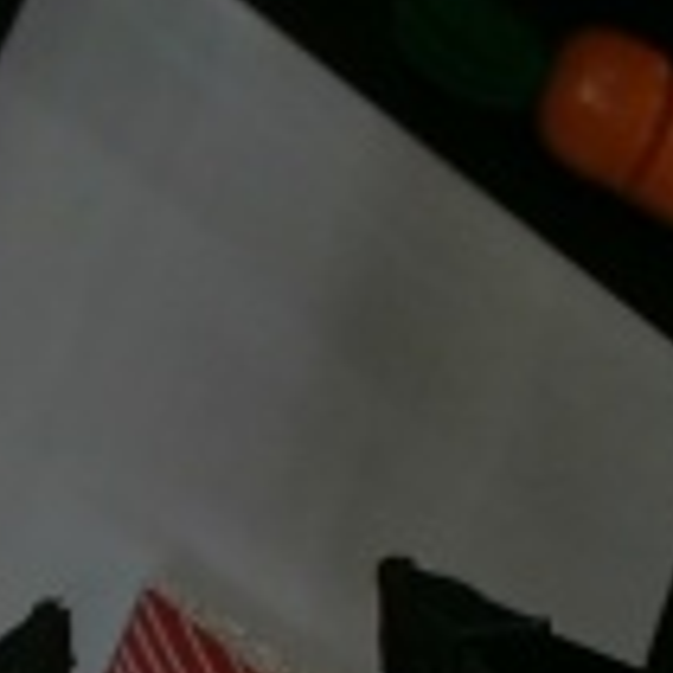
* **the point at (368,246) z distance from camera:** 13.0 inches.
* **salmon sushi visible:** No.
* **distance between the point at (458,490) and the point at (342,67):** 4.3 inches.
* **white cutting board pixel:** (413,355)
